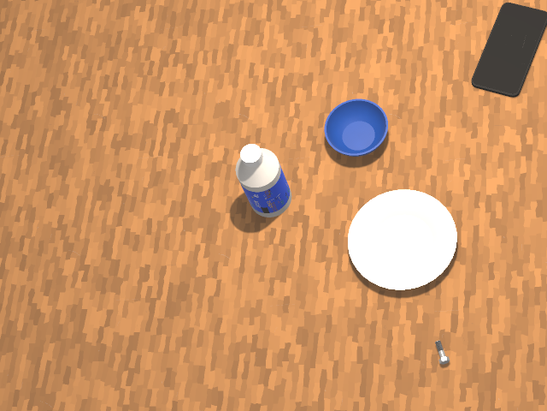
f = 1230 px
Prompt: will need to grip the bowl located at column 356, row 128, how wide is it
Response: ~0.3 ft

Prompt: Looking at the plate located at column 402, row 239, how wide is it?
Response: ~0.5 ft

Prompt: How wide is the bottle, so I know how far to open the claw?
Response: ~0.2 ft

